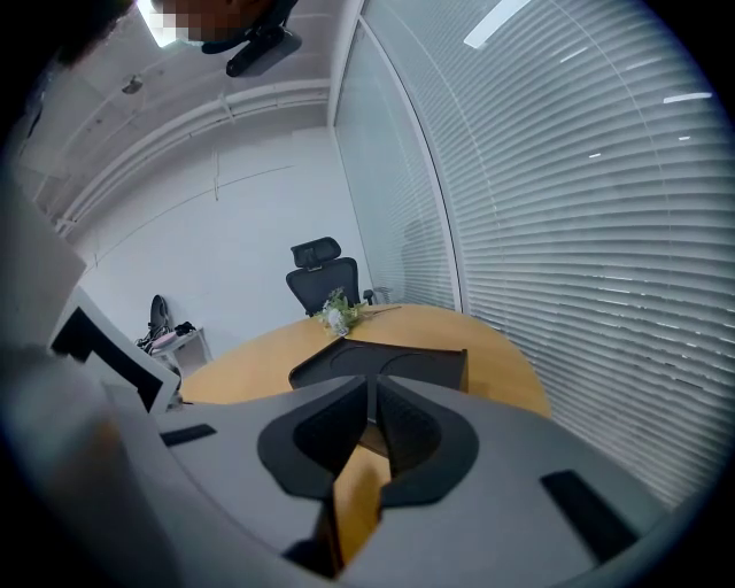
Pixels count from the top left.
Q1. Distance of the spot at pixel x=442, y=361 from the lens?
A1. 215 mm

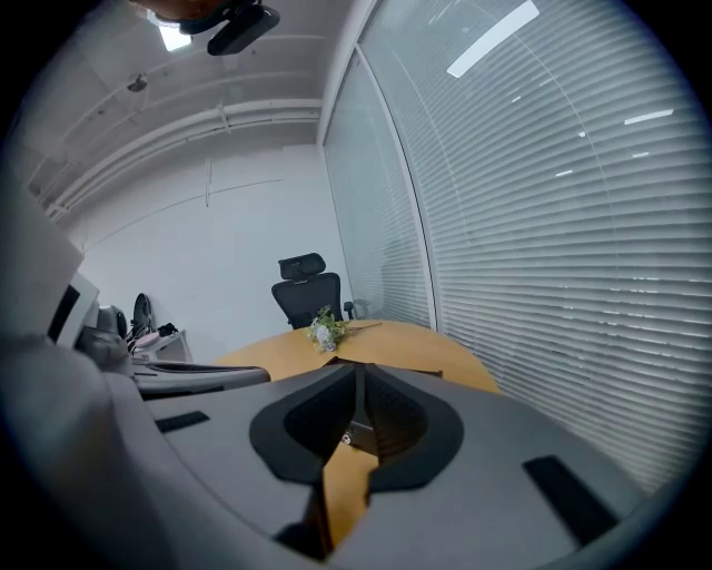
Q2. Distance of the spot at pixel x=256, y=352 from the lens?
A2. 636 mm

